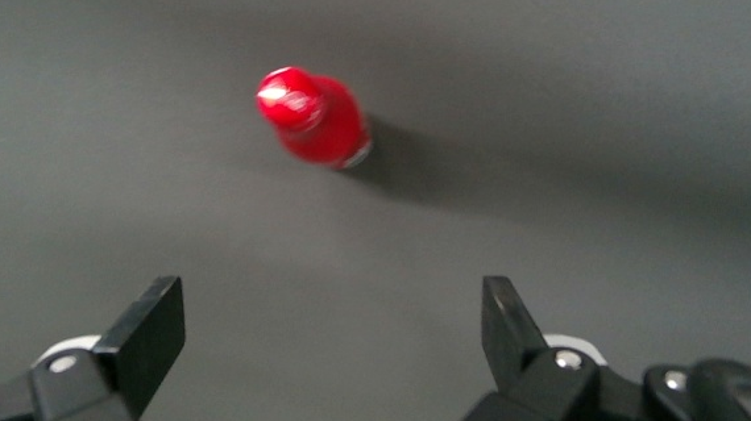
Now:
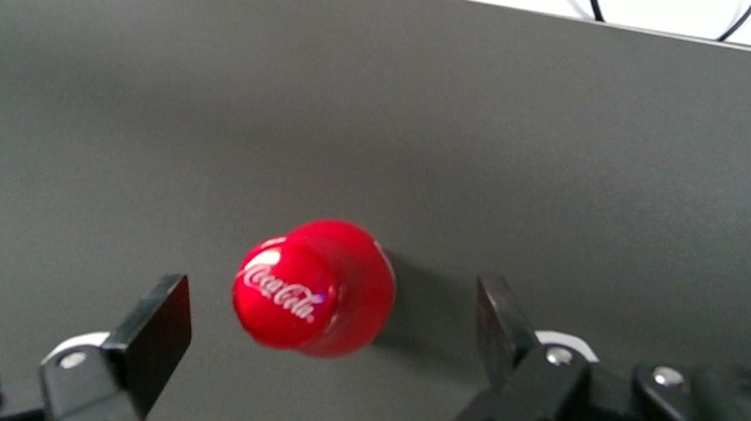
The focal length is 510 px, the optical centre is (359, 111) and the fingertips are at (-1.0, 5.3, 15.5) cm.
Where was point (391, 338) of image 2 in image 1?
[366, 177]
